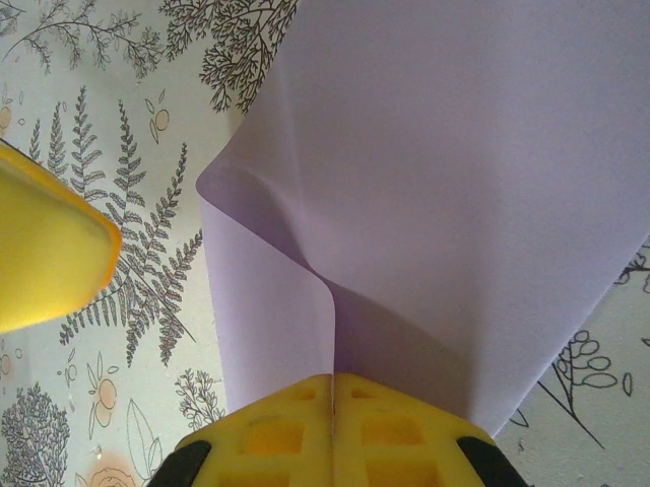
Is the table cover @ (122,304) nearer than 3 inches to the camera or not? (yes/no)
no
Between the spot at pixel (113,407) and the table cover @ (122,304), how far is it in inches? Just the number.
1.5
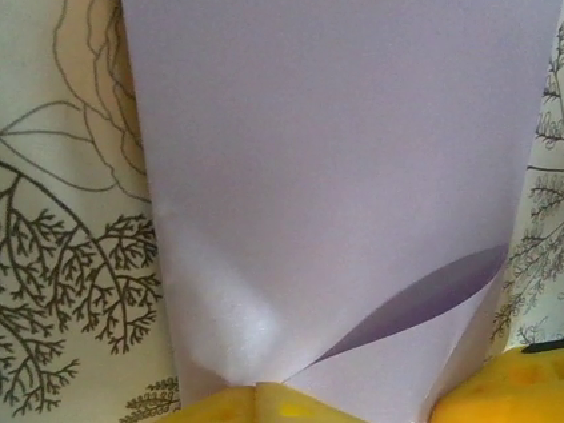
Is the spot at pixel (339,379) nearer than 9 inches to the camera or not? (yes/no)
yes
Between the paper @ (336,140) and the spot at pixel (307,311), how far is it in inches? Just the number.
1.3
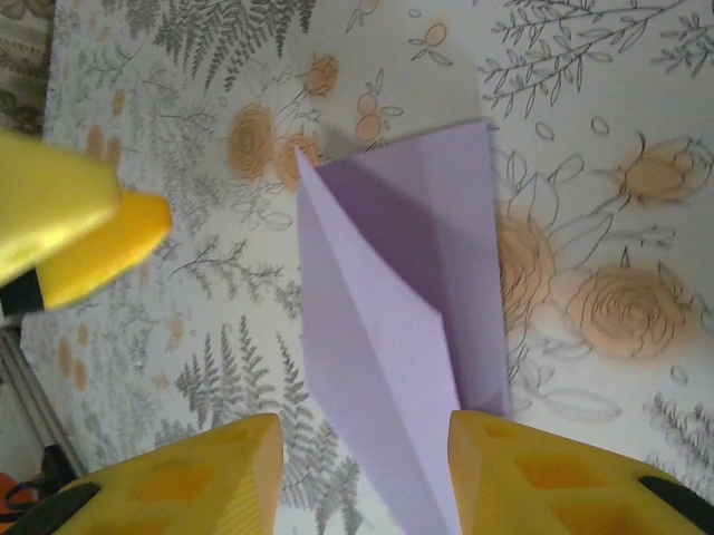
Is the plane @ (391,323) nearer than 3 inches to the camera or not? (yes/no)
no
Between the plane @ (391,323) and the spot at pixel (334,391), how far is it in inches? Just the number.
1.8
